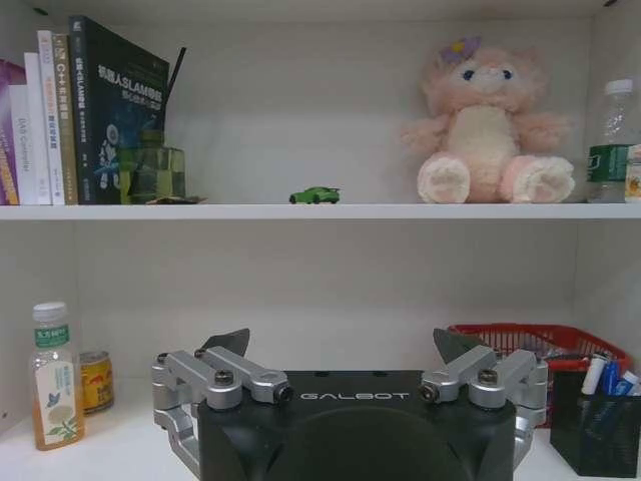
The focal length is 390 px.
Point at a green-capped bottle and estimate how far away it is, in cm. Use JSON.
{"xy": [53, 376], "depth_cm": 54.5}
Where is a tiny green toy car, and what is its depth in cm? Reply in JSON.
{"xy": [315, 195], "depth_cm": 55.1}
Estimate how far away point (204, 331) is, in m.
0.770
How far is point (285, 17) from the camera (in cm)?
67.3
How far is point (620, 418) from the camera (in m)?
0.489
